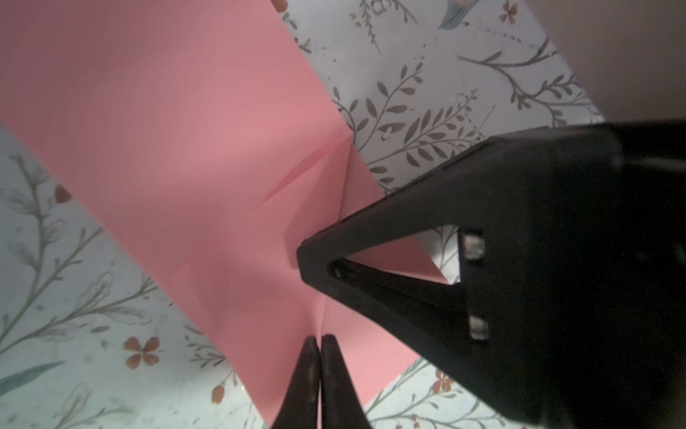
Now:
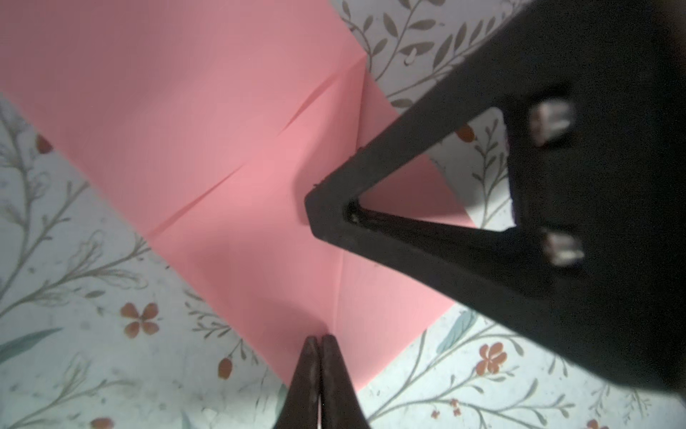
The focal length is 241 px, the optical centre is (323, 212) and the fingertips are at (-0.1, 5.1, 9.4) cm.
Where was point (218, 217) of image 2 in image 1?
[219, 262]
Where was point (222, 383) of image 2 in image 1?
[214, 408]
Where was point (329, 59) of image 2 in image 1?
[320, 135]
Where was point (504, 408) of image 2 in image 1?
[454, 421]
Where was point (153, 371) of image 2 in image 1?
[150, 399]
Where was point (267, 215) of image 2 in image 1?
[262, 261]
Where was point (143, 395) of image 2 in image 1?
[140, 421]
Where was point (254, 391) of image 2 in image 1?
[243, 415]
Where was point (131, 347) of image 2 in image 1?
[131, 377]
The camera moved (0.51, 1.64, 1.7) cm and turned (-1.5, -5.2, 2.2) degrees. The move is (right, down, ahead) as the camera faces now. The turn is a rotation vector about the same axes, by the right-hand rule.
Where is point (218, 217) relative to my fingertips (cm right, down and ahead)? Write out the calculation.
Same point in image 1: (219, 262)
Lens distortion: small
Without the rotation = (219, 262) rotated by (1.5, 5.2, -2.2) degrees = (246, 257)
Parallax in y = 257 − 217 = 40 px
Pixels from centre = 257 − 212 = 45 px
Depth = (focal length × move down − pixels from centre × move ahead) ÷ parallax = (241 × 1.64 − 45 × 1.7) ÷ 40 = (395.24 − 76.5) ÷ 40 = 318.74 ÷ 40 = 8.0 cm
Right of the camera = (x − centre x) × depth ÷ focal length = (218 − 323) × 8.0 ÷ 241 = -3.5 cm
Down from the camera = (y − centre y) × depth ÷ focal length = (217 − 212) × 8.0 ÷ 241 = 0.2 cm
Offset = (right, down, depth) − fingertips = (-3.5, 0.2, 8.0) − (-0.1, 5.1, 9.4) = (-3.4, -4.9, -1.4) cm
Between the fingers? no
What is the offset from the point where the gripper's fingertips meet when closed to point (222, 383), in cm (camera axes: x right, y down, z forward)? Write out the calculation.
Same point in image 1: (214, 408)
Lens distortion: small
Without the rotation = (214, 408) rotated by (1.5, 5.2, -2.2) degrees = (248, 395)
Parallax in x = 248 − 222 = 26 px
Pixels from centre = 248 − 323 = -75 px
Depth = (focal length × move right − pixels from centre × move ahead) ÷ parallax = (241 × 0.51 − (-75) × 1.7) ÷ 26 = (122.91 − (-127.5)) ÷ 26 = 250.41 ÷ 26 = 9.6 cm
Right of the camera ≈ -4.0 cm
Down from the camera ≈ 6.5 cm
Offset = (right, down, depth) − fingertips = (-4.0, 6.5, 9.6) − (-0.1, 5.1, 9.4) = (-3.9, 1.4, 0.2) cm
Between the fingers? maybe
